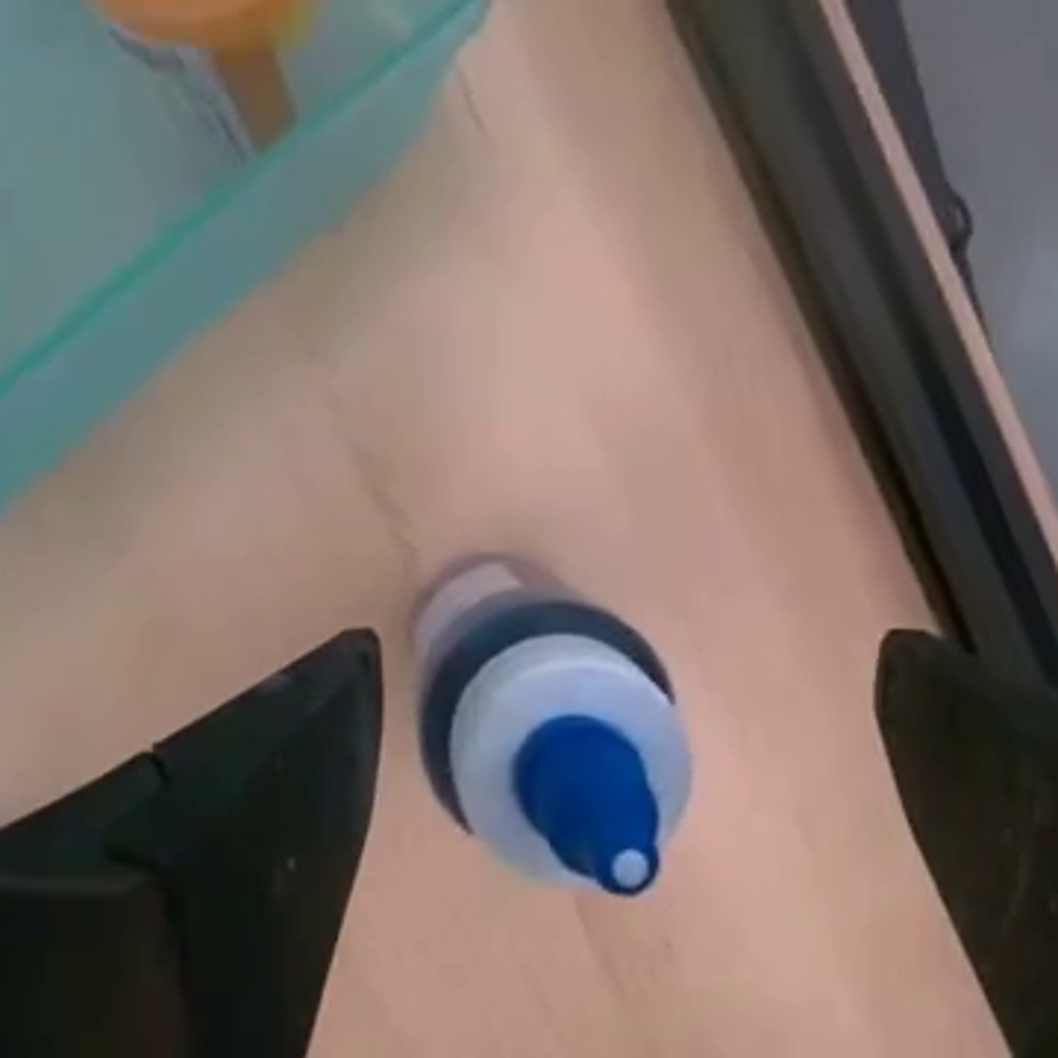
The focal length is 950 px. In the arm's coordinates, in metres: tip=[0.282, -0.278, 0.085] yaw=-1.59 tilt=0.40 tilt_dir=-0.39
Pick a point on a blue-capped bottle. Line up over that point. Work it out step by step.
Blue-capped bottle: at (556, 756)
Going straight down, the gripper lands at: (613, 688)
Error right in the picture ≈ -0.009 m
Error up in the picture ≈ -0.005 m
Picture right, in the arm's axes = (cos(yaw), sin(yaw)) = (cos(-1.59), sin(-1.59)) = (-0.019, -1.000)
Picture up, in the arm's axes = (-sin(yaw), cos(yaw)) = (1.000, -0.019)
Move = error right · picture right + error up · picture up = -0.009 · (-0.019, -1.000) + (-0.005) · (1.000, -0.019) = (-0.005, 0.009) m
Goal = tip + move = (0.282, -0.278) + (-0.005, 0.009) = (0.277, -0.269) m
Distance to move = √((-0.005)² + 0.009²) = 0.010 m
Lined up before moving (within 0.02 m)? 0.010 < 0.02, so yes
